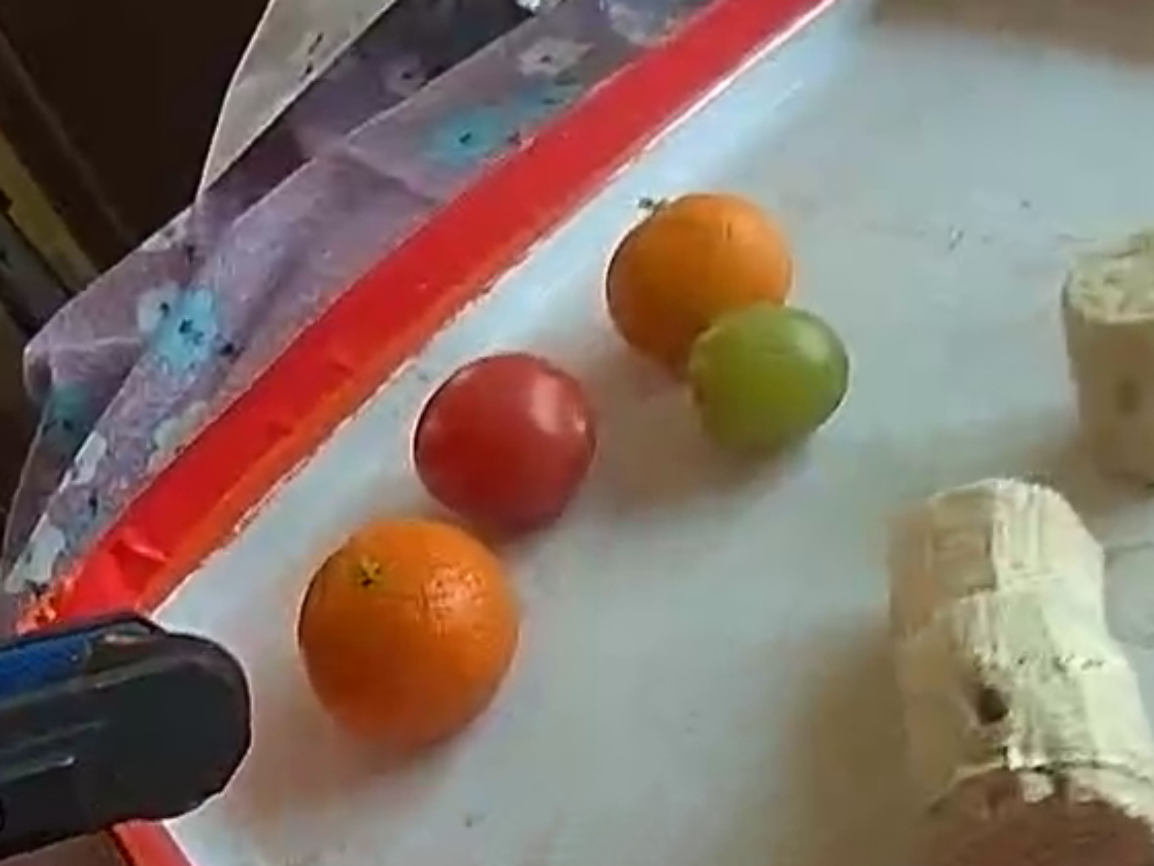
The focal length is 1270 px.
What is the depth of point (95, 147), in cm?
107.8
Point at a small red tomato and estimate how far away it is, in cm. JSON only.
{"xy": [501, 429], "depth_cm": 22.1}
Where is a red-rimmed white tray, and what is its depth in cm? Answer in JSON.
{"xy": [994, 77], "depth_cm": 28.4}
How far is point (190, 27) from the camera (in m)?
1.03
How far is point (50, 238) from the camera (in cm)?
112.9
